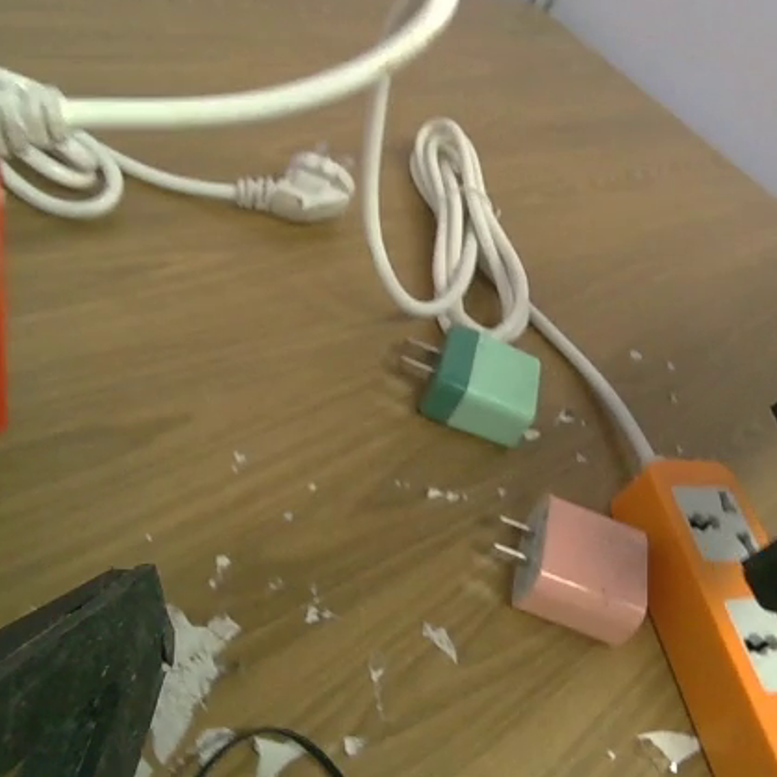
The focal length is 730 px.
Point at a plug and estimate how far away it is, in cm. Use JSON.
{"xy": [581, 575], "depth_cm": 25.5}
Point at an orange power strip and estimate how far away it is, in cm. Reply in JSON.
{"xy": [753, 675], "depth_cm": 24.9}
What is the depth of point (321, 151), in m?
0.420
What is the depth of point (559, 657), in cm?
26.0
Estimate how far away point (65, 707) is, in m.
0.073
